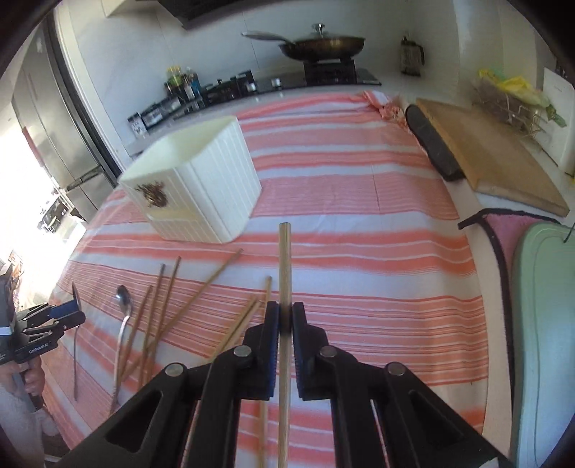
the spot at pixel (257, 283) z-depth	23.4 cm
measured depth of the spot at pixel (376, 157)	32.1 cm
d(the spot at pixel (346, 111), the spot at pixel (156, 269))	53.4 cm
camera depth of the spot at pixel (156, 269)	28.2 cm
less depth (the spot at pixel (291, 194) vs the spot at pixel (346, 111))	The spot at pixel (291, 194)
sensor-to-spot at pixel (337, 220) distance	25.8 cm
